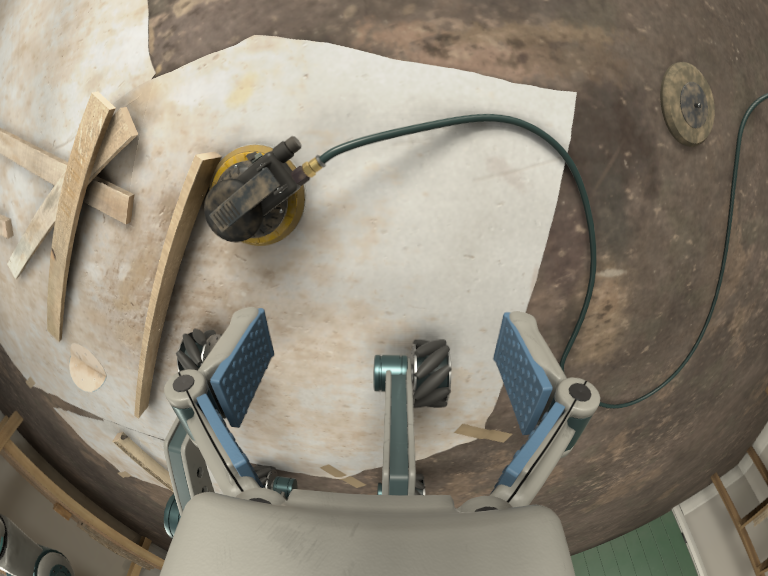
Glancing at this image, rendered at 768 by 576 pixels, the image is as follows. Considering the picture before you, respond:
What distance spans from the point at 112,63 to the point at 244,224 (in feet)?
1.308

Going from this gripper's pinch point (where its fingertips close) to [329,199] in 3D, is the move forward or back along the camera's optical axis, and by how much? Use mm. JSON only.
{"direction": "forward", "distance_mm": 303}

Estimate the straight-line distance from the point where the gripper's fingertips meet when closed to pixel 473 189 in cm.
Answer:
35.0

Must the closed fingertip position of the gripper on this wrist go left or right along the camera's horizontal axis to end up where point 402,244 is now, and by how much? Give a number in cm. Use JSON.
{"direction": "right", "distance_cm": 2.7}

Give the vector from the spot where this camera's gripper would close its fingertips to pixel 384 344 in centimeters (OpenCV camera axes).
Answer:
(0.1, 7.6, 41.9)

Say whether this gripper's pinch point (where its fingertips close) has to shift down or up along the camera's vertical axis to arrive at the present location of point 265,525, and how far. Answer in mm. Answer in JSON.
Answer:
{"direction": "down", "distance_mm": 21}

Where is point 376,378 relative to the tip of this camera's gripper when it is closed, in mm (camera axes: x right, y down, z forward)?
(-11, 116, 350)

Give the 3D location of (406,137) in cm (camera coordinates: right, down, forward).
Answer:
(2.9, -19.3, 39.6)

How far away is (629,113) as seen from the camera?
35.3 cm

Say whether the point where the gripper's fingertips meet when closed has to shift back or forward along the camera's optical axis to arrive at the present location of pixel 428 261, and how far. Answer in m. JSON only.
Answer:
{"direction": "forward", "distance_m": 0.344}

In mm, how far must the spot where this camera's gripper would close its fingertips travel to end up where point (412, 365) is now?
388

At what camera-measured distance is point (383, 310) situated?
20.52 inches

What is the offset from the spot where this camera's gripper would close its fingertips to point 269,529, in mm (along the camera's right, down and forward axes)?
(-19, 21, -92)

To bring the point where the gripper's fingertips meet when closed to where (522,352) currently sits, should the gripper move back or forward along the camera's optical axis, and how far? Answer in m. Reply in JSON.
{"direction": "back", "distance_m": 0.028}

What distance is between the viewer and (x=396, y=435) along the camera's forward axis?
0.387 metres

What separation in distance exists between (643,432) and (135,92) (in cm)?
143.2

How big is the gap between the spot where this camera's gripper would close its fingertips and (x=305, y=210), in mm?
353

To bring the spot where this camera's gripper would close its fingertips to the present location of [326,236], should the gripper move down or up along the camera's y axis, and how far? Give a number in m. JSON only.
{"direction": "up", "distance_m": 0.092}

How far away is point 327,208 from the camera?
0.444 m

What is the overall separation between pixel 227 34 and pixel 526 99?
16.28 inches
